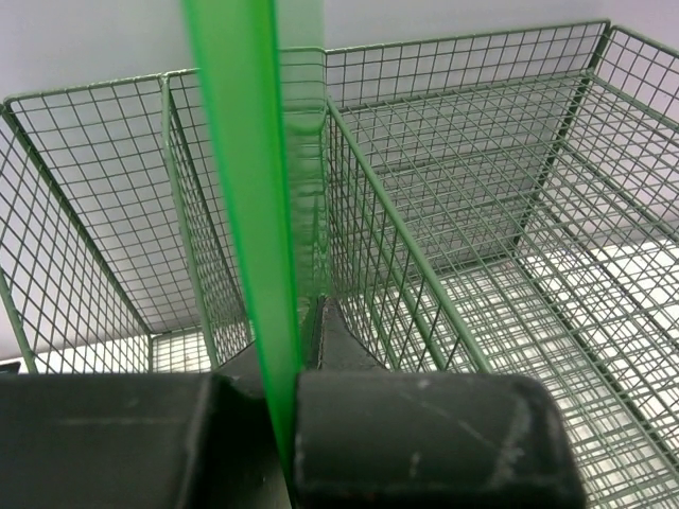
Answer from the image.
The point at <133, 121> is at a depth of 26.7 cm.
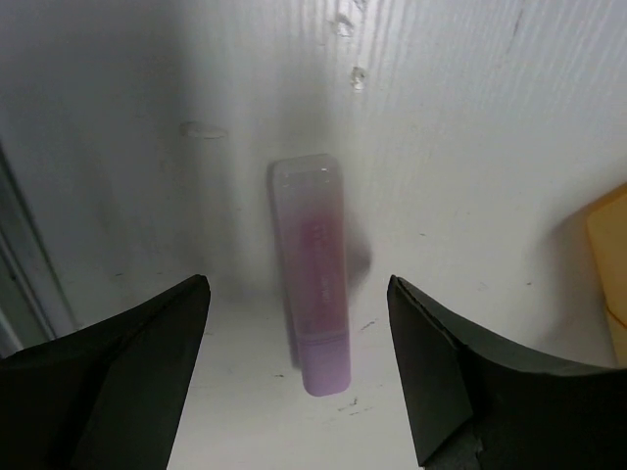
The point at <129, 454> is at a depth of 8.6 cm.
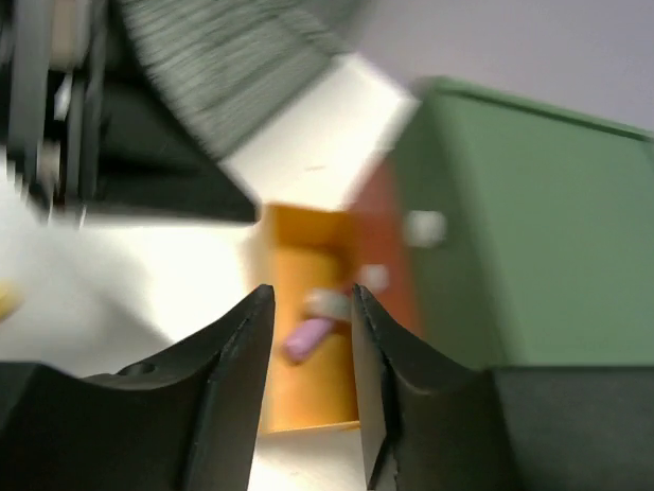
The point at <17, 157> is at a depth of 14.3 cm.
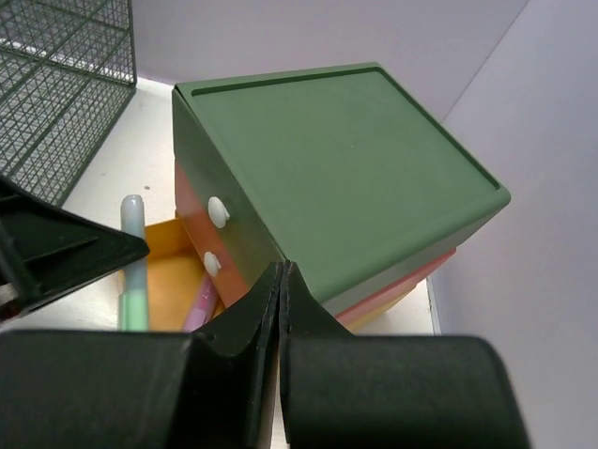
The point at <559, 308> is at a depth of 34.7 cm.
